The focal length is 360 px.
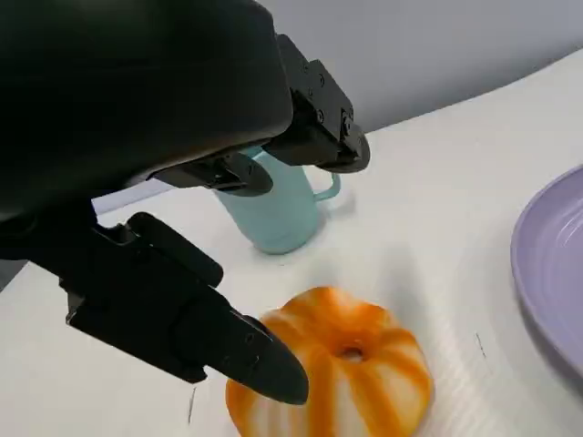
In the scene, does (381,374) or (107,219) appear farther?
(107,219)

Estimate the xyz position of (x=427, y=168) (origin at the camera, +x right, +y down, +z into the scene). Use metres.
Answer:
(0.126, -0.049, 0.344)

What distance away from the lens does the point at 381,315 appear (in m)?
0.214

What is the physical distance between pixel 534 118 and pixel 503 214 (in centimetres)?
14.1

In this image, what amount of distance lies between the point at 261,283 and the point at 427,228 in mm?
143

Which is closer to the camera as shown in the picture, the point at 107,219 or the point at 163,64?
the point at 163,64

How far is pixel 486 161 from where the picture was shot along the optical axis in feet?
1.051

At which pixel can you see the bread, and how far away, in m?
(351, 374), 0.173 m

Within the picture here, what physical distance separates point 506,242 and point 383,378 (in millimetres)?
142

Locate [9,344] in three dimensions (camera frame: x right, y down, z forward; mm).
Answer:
(-304, 133, 375)

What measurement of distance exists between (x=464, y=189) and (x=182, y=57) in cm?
29.0

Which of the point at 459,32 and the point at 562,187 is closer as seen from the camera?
the point at 562,187

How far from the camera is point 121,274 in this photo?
8.3 centimetres

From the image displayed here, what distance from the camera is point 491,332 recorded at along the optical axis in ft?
0.672

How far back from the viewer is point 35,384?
31.1 cm

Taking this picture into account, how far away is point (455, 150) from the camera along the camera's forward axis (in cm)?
34.9

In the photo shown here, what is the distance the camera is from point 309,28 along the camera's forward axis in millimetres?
387

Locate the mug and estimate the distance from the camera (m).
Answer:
[273, 205], 0.285 m

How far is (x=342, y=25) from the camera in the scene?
0.384 metres
